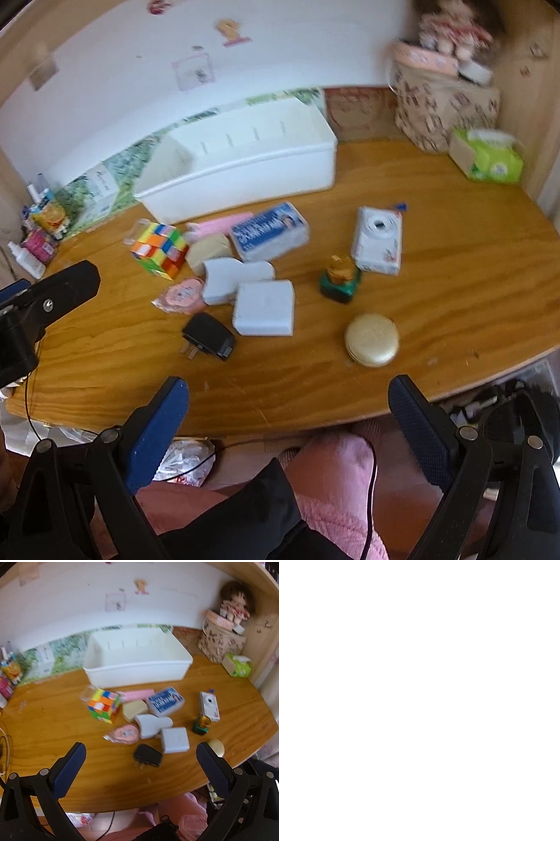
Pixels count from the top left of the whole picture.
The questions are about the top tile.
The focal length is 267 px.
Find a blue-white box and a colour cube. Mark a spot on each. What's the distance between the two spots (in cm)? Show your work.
Blue-white box: at (270, 232), depth: about 30.8 cm
Colour cube: at (159, 250), depth: about 30.4 cm
Gap across the image: about 14.3 cm
Depth gap = 30.8 - 30.4 = 0.4 cm
Distance = sqrt(gap across the image^2 + depth gap^2) = sqrt(14.3^2 + 0.4^2) = 14.3 cm
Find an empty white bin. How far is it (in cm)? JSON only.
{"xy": [242, 172], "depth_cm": 32.9}
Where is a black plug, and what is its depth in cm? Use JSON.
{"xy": [209, 337], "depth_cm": 26.6}
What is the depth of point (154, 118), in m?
0.403
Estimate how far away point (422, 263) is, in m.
0.293
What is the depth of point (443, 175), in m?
0.369
